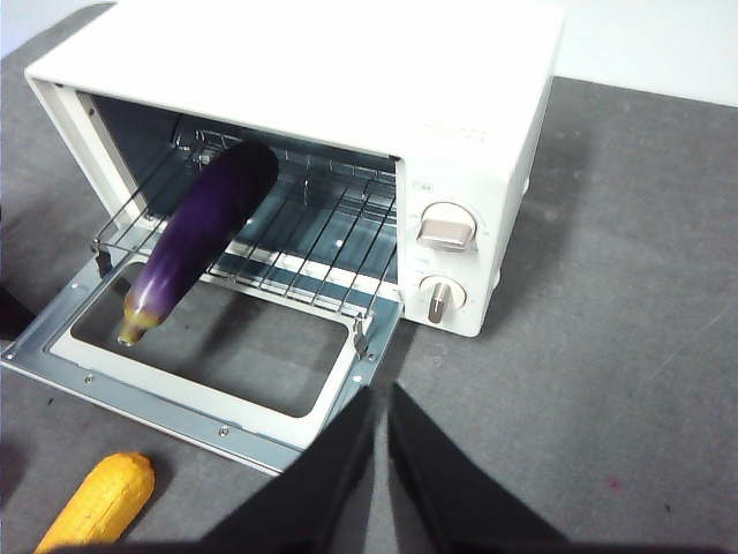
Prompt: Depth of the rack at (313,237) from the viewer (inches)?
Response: 20.7

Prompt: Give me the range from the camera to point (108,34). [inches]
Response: 16.1

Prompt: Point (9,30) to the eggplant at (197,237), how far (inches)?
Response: 29.0

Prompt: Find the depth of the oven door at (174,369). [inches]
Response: 17.8

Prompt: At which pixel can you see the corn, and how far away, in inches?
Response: (98,502), 13.7 in

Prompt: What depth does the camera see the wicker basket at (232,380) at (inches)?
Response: not visible

